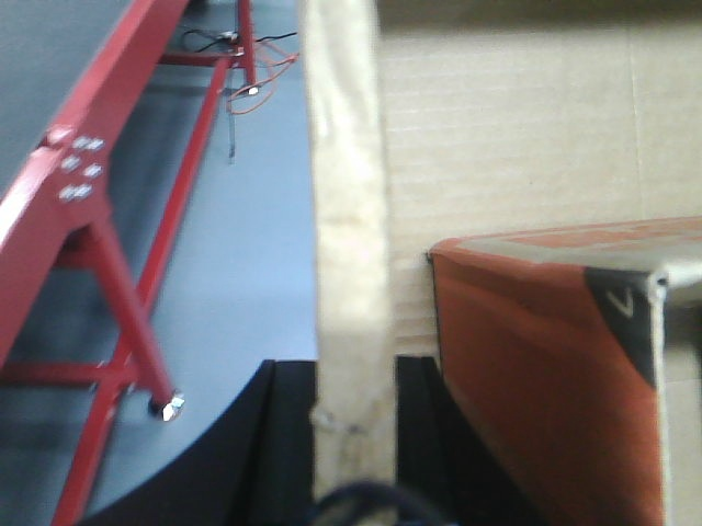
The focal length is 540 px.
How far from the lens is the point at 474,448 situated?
3.17 inches

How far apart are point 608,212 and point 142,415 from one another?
135.1 cm

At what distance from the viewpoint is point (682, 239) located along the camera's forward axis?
0.537ft

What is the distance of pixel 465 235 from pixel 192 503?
0.190m

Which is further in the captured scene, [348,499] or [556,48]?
[556,48]

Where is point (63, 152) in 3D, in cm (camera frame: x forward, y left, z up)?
(69.0, 34.7, 10.9)

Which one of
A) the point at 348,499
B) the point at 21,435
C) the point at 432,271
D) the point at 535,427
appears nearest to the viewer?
the point at 348,499

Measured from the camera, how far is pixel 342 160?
3.34 inches

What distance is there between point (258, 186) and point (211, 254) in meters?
0.270

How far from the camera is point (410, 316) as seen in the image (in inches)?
10.13

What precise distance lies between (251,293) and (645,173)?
4.346 ft

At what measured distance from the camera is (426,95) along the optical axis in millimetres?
260

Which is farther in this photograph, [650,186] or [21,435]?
[21,435]

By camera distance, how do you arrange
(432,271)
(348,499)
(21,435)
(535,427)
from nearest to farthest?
1. (348,499)
2. (535,427)
3. (432,271)
4. (21,435)

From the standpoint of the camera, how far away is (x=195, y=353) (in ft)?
4.673

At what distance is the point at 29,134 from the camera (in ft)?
2.223

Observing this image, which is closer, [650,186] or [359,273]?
[359,273]

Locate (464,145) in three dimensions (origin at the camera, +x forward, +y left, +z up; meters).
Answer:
(0.254, -0.059, 0.044)

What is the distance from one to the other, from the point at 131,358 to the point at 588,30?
46.84 inches

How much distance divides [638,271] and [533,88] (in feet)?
0.532

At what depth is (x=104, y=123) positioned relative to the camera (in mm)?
783

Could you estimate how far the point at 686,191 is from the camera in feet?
0.841

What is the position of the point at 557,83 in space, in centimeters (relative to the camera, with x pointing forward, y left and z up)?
(25.6, -10.3, 7.3)
